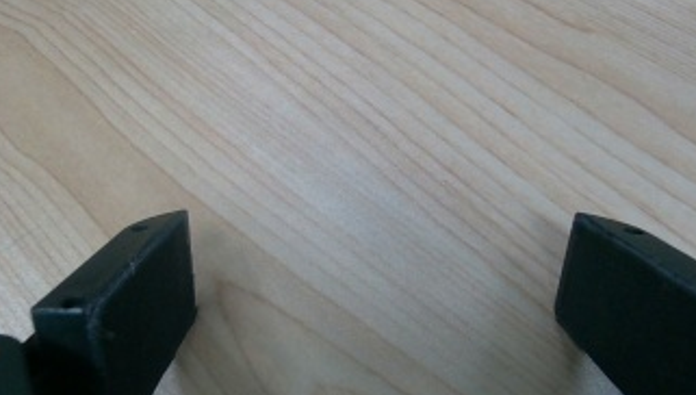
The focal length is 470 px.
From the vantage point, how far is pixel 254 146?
0.397 ft

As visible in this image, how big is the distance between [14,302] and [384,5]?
0.422ft

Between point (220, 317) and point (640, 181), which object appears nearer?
point (220, 317)

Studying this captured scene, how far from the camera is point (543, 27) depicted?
5.77 inches

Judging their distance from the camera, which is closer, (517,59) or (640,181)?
(640,181)

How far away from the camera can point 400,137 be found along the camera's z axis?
4.87 inches

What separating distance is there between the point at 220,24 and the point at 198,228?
0.07 m

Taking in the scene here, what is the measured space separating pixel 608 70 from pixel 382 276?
9.2 centimetres

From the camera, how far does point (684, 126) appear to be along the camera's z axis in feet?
0.42

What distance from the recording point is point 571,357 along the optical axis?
97 mm

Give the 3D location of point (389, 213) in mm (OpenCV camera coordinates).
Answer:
(10, 4, 112)

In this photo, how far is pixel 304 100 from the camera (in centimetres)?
12.9

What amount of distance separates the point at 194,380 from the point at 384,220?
0.05 meters

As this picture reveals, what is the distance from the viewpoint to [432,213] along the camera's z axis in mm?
113

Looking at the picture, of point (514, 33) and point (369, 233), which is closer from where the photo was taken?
point (369, 233)

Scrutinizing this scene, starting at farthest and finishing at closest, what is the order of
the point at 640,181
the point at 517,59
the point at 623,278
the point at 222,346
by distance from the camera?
the point at 517,59
the point at 640,181
the point at 222,346
the point at 623,278

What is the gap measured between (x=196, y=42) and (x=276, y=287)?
0.267 feet

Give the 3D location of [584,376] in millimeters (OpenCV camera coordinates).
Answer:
(47, 36, 95)

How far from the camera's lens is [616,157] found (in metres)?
0.12

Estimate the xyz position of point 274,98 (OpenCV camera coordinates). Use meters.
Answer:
(-0.020, -0.027, 0.129)

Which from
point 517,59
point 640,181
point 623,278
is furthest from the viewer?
point 517,59

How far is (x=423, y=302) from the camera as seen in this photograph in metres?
0.10

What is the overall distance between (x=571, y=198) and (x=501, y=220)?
0.02 meters
